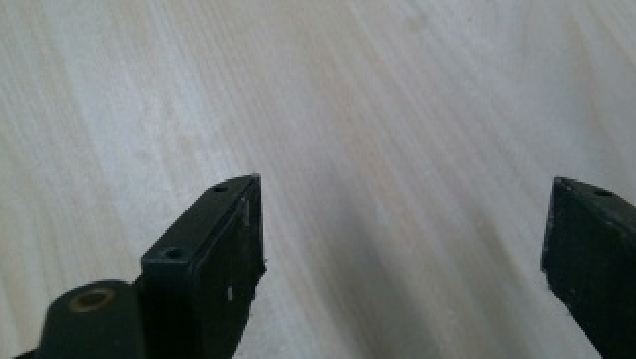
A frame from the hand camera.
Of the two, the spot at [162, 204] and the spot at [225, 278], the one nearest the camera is the spot at [225, 278].
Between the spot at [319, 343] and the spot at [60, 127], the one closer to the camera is the spot at [319, 343].
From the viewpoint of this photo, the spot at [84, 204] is 144 mm away.
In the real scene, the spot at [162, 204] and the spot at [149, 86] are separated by 39 mm, point to point.
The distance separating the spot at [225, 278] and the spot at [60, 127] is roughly 104 mm.
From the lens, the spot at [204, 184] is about 140 mm away.
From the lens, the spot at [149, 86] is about 148 mm away.
